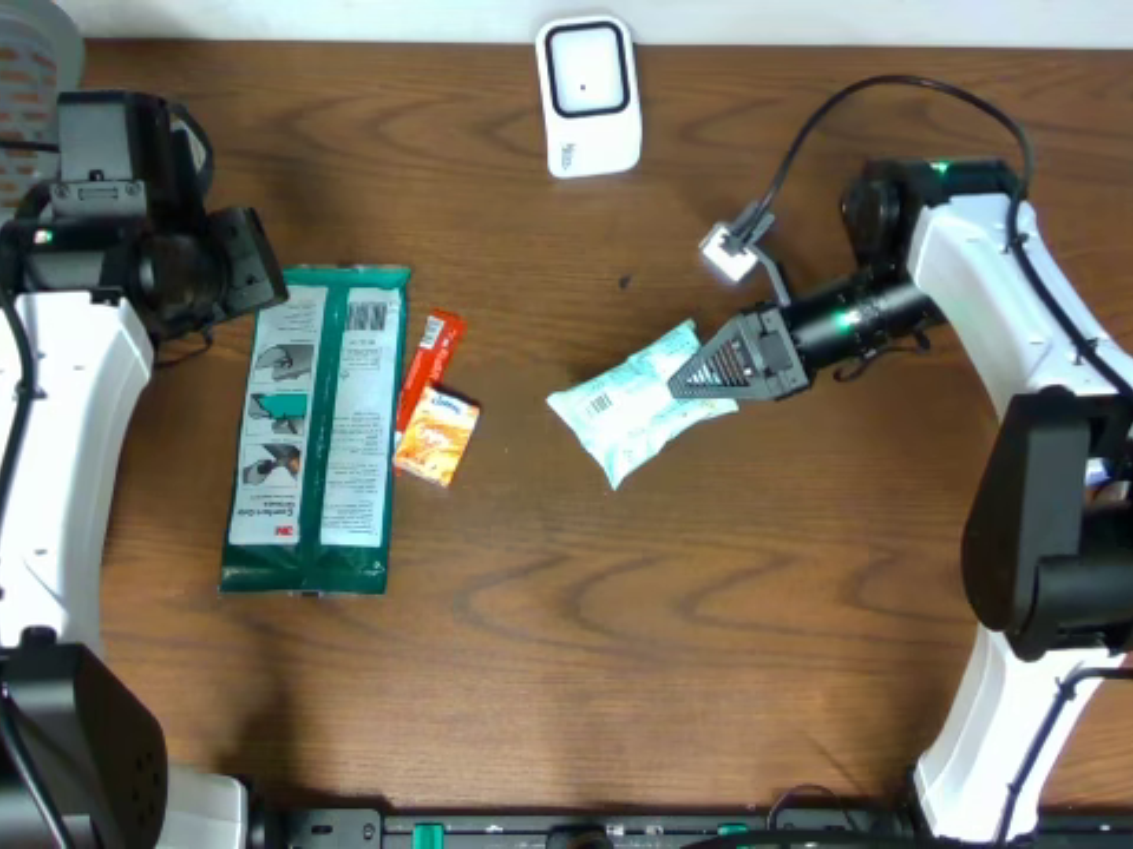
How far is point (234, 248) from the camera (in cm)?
70.0
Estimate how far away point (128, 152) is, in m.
0.575
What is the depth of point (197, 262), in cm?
64.8
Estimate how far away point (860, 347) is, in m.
0.741
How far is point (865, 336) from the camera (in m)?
0.734
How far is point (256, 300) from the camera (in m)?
0.703
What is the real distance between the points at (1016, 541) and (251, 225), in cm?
48.6
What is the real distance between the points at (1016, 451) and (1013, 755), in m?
0.207
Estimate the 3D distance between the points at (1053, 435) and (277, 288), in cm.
46.8
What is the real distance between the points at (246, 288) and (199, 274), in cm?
5.5
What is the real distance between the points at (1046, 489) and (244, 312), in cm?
48.9
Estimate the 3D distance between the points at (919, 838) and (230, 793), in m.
0.442
